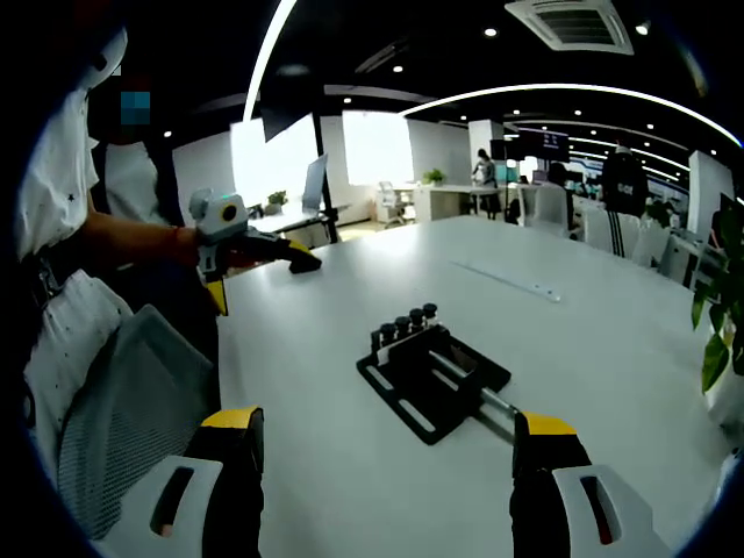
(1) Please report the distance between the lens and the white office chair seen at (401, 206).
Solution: about 174.3 inches
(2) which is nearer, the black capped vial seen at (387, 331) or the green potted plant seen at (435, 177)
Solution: the black capped vial
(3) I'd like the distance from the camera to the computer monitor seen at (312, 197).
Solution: about 38.1 inches
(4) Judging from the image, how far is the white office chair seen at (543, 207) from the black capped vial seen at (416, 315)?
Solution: about 82.7 inches
